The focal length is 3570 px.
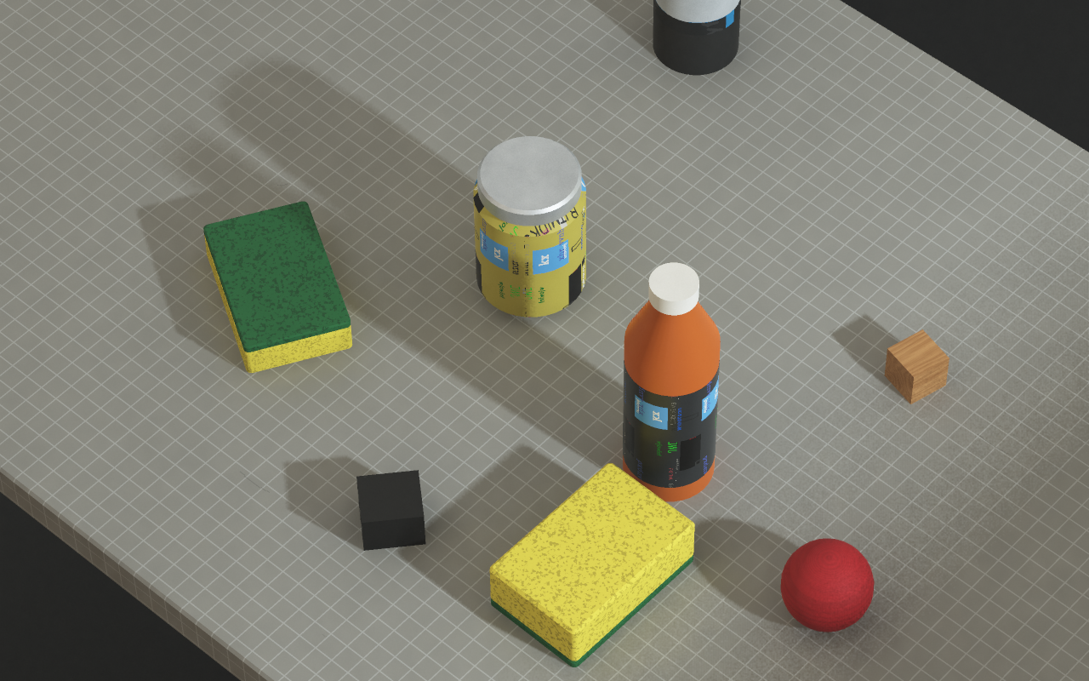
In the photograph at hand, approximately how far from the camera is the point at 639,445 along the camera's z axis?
7.257 ft

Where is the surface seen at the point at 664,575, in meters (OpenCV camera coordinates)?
(0.074, 0.145, 2.194)

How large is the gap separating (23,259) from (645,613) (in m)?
0.499

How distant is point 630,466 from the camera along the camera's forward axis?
7.343 feet

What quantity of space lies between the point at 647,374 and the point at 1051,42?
1.368m

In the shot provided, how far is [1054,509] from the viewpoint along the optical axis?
2240mm

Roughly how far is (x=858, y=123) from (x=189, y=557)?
1.853 ft

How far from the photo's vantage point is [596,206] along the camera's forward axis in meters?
2.399

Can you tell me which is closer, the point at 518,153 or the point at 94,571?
the point at 518,153

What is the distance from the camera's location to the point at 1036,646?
7.138 feet

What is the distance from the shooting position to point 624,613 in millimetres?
2179

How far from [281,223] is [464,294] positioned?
0.427ft

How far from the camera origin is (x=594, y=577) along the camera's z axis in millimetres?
2163

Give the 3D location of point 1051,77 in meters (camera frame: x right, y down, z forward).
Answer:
(0.482, -0.249, 3.387)

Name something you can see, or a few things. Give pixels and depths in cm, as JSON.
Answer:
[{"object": "jar", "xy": [530, 226], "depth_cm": 226.8}, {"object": "sponge", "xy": [277, 287], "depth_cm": 232.1}]

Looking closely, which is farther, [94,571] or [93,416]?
[94,571]

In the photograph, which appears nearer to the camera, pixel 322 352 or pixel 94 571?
pixel 322 352

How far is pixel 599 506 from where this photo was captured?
2.196m
